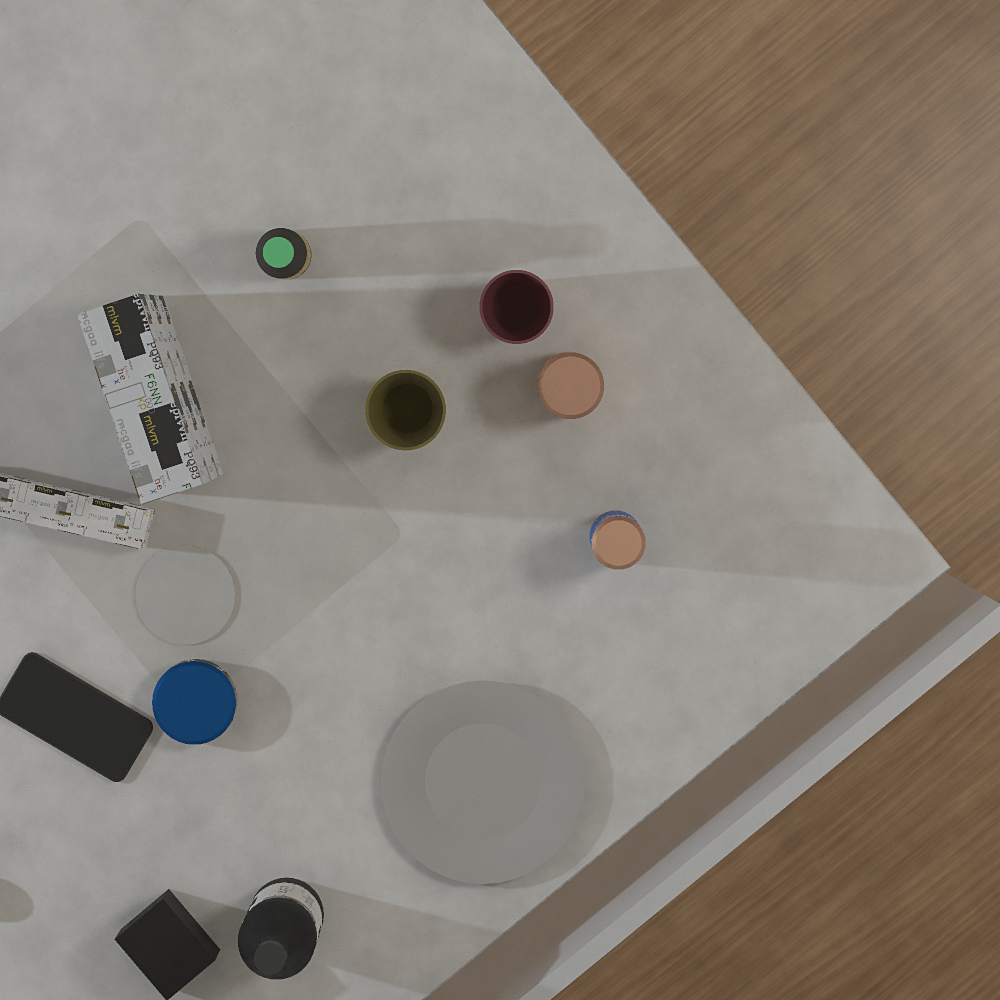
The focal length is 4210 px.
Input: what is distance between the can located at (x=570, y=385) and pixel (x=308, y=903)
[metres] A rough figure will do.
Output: 0.6
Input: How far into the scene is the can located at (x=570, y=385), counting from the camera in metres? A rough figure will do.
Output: 4.2
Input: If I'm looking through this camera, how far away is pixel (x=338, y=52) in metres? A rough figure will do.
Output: 4.3
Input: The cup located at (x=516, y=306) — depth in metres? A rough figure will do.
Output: 4.3
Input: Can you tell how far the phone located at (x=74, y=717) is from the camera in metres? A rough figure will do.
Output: 4.3
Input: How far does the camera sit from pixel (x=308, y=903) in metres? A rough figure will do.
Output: 4.2
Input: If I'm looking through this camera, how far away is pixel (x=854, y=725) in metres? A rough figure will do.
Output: 4.2
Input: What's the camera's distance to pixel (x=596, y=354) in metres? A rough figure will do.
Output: 4.3
